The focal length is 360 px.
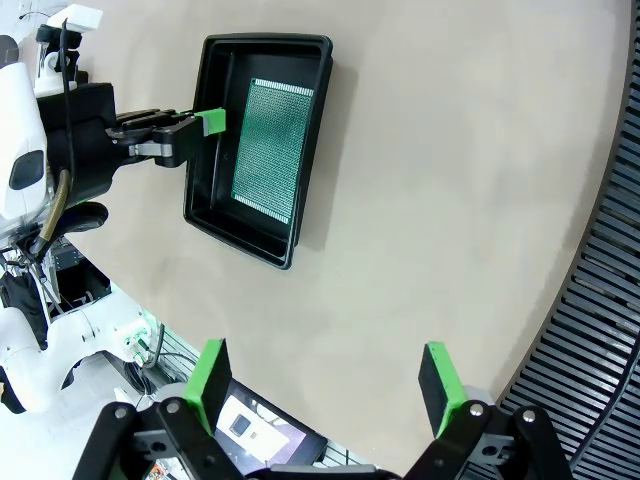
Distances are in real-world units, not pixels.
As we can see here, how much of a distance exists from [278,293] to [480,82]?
26.1 cm

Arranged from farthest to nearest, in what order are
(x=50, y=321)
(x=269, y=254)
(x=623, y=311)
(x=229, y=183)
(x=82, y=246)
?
(x=50, y=321) → (x=82, y=246) → (x=229, y=183) → (x=269, y=254) → (x=623, y=311)

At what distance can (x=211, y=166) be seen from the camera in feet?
1.134

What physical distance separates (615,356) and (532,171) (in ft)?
0.465

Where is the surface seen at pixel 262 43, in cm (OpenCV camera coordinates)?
(-4.7, -16.9, 25.7)

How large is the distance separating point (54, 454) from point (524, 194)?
351.0 centimetres

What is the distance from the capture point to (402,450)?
0.319 metres

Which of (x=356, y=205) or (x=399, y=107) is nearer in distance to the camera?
(x=399, y=107)

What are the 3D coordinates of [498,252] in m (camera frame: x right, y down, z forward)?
(0.125, 0.002, 0.229)

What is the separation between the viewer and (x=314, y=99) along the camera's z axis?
0.798ft

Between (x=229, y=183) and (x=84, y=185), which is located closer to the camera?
(x=84, y=185)

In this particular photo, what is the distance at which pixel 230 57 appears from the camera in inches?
11.97

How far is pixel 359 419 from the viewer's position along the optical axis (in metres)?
0.339

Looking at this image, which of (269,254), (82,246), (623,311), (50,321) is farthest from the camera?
(50,321)

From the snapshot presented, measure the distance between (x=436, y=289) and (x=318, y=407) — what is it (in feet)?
0.655

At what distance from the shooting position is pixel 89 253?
0.624m

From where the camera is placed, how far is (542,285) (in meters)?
0.216

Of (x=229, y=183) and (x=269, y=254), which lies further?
(x=229, y=183)

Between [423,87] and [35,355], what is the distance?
0.825m

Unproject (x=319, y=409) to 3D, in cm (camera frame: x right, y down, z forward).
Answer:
(-0.1, 17.6, 36.7)

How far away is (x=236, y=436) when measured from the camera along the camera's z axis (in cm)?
59.3

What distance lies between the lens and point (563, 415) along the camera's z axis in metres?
0.206

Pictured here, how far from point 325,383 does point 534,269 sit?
0.762 ft
